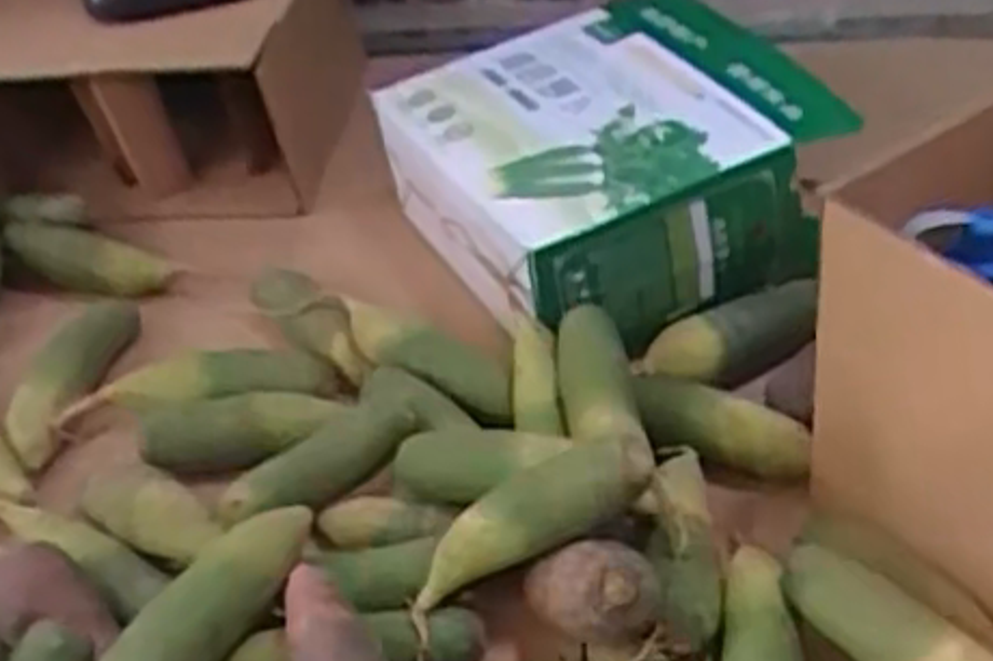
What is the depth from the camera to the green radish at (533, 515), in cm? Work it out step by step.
Edges: (417, 592), (653, 474)
Physical span parallel to the image plane ≈ 18.3 cm
Span in pixels = √((653 - 417)² + (592 - 474)²) = 264 px
Focal length ≈ 1280 px
Depth = focal length · physical span / span in pixels = 1280 · 18.3 / 264 = 88.7 cm
